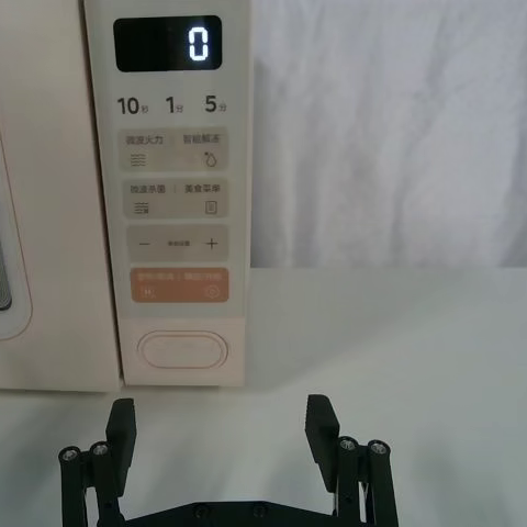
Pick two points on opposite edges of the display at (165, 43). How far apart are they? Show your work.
Physical span ≈ 5.1 cm
Edges: (116, 45), (221, 42)
Apparent span = √((221 - 116)² + (45 - 42)²) = 105 px
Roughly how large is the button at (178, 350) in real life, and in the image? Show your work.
Physical span ≈ 5.6 cm
Edges: (138, 350), (226, 350)
Apparent span = 226 - 138 = 88 px
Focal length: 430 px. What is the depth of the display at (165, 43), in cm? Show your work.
Distance = focal length × physical span / apparent span = 430 × 5.1 / 105 = 20.9 cm
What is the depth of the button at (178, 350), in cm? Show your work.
Distance = focal length × physical span / apparent span = 430 × 5.6 / 88 = 27.4 cm
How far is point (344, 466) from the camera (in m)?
0.144
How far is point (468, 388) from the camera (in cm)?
30.3
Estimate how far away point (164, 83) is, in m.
0.216
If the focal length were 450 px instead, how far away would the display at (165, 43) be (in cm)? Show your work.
Distance = focal length × physical span / apparent span = 450 × 5.1 / 105 = 21.9 cm
